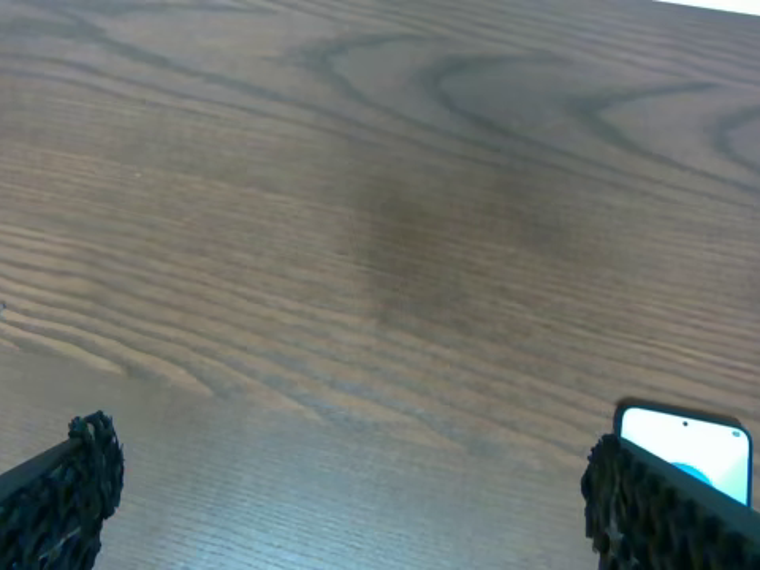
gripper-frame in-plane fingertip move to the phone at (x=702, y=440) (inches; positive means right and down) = (8.0, 5.5)
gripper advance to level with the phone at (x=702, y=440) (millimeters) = 156
